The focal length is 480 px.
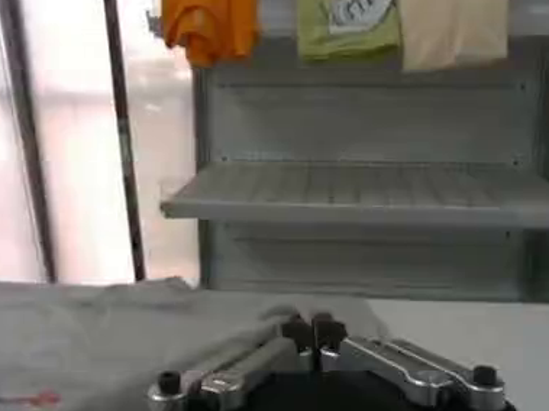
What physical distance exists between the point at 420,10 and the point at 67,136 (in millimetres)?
1295

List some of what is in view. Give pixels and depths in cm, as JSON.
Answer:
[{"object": "grey cloth", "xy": [5, 366], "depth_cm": 36.0}]

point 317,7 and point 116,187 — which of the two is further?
point 116,187

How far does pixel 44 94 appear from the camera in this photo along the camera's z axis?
1.683m

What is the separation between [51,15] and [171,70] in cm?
43.9

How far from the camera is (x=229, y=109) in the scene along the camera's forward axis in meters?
1.350

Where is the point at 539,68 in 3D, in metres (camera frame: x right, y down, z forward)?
(0.674, -0.347, 1.194)

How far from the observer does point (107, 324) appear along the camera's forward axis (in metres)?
0.417

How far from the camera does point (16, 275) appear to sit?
1.907 m

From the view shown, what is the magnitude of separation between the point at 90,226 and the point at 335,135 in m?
0.989

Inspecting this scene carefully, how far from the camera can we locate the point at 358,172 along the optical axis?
1223 mm

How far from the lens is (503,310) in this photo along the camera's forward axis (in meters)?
0.424

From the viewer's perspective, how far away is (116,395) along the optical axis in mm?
319

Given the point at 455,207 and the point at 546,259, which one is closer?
the point at 455,207

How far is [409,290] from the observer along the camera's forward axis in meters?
1.366

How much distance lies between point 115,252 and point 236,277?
0.576 metres

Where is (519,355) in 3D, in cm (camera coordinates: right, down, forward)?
(19.1, 11.6, 35.7)

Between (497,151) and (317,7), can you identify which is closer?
(317,7)
